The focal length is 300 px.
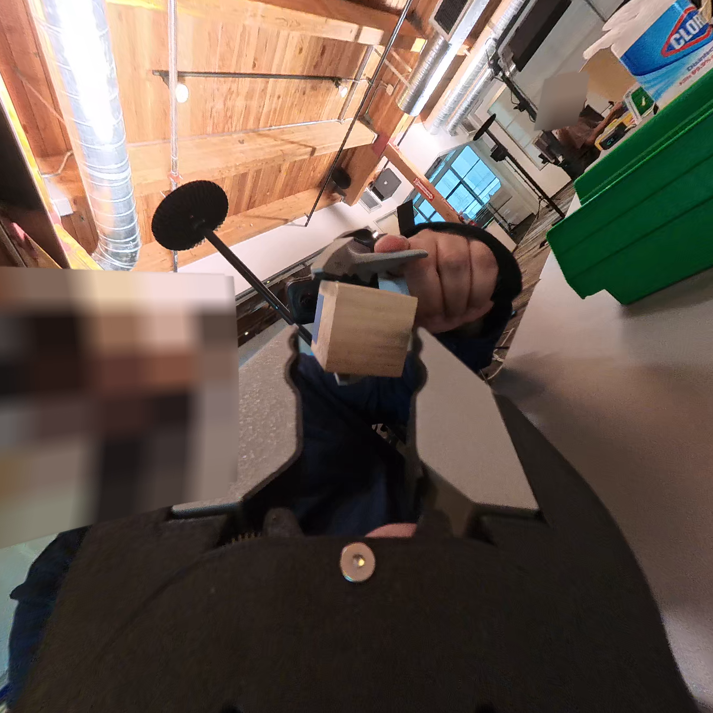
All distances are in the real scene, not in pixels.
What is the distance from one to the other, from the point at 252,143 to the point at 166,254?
162.1cm

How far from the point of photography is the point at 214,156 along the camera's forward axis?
2.994 meters

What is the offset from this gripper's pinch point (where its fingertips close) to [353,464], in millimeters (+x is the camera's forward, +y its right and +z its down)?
(257, -4, 162)

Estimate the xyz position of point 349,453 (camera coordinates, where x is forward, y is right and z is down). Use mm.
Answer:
(417, -10, 136)

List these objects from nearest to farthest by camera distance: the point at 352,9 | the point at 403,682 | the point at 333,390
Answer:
the point at 403,682 < the point at 333,390 < the point at 352,9

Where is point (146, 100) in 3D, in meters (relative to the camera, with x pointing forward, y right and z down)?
(2.383, -1.676, -2.037)

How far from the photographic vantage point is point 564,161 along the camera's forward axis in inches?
116.46

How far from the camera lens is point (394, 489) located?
380 mm

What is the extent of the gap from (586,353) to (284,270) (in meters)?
4.497

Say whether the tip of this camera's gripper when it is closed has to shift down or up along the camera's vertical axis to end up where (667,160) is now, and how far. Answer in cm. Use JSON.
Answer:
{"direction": "up", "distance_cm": 12.1}

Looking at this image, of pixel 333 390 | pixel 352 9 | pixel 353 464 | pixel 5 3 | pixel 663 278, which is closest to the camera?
pixel 663 278

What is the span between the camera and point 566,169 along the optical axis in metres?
3.013

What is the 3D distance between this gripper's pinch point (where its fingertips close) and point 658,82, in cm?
72.7

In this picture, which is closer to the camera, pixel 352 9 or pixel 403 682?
pixel 403 682

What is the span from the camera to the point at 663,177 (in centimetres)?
21.3

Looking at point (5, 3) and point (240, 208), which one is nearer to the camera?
point (5, 3)

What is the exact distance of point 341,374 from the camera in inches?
6.09

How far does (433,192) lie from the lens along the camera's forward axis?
4.894 metres

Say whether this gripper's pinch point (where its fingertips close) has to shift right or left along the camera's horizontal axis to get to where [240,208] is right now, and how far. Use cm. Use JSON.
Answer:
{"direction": "left", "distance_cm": 167.1}

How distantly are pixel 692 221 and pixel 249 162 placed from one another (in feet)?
12.641

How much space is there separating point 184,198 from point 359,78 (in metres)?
3.956

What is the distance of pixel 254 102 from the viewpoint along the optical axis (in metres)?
3.135

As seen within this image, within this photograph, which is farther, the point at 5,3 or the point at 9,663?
the point at 5,3

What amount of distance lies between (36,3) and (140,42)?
1.175 m

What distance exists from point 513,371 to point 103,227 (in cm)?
281.6

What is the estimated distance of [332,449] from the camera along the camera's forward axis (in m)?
0.409

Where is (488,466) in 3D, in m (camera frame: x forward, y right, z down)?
(0.070, 0.031, 0.026)
